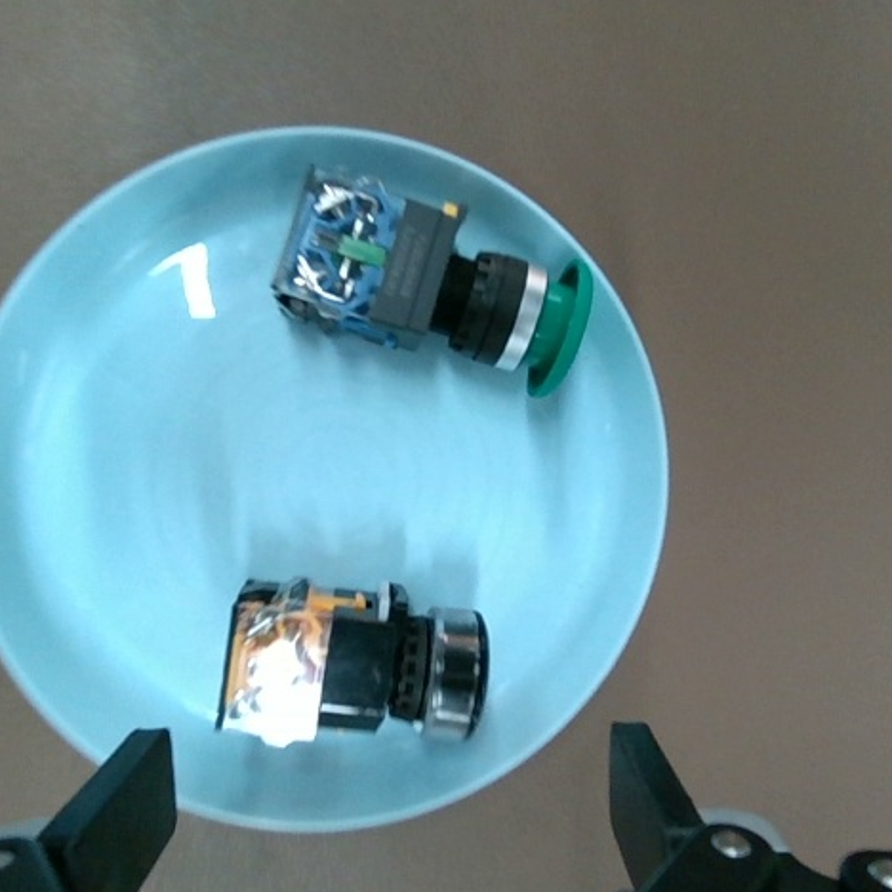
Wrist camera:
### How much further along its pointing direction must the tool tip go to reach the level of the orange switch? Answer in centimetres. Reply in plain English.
About 2.2 centimetres, forward only.

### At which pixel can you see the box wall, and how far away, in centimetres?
I can't tell, because I don't see any box wall.

